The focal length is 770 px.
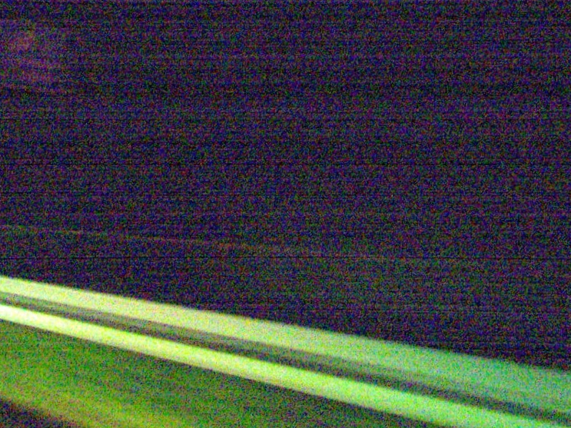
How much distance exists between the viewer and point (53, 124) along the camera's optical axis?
45761mm

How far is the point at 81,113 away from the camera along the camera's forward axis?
45108mm

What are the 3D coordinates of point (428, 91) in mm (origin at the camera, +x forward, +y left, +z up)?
(29314, -5471, 4594)

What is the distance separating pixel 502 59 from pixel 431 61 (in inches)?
141

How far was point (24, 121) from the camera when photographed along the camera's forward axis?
1839 inches

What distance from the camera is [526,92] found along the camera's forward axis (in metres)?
26.6

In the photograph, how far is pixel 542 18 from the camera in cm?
2517

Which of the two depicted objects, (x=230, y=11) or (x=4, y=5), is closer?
(x=230, y=11)

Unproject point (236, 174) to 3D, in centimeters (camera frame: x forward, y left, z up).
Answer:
(3657, 236, 188)

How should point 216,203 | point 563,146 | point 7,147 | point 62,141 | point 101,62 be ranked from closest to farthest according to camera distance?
1. point 563,146
2. point 216,203
3. point 101,62
4. point 62,141
5. point 7,147

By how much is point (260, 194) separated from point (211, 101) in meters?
5.87

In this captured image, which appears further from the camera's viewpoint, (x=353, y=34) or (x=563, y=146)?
(x=353, y=34)

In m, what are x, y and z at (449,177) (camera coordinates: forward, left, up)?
(29.68, -6.29, 1.37)

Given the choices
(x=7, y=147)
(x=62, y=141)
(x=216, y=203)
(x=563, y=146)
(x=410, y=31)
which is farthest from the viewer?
(x=7, y=147)

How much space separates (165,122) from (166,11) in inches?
233

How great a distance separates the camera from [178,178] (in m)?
38.9

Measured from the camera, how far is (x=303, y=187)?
3387cm

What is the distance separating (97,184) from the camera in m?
39.7

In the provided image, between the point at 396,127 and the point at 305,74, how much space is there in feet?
16.5

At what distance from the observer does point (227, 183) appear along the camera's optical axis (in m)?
36.6

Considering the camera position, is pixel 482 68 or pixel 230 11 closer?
pixel 482 68

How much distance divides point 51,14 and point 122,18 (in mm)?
4107

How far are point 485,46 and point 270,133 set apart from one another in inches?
434
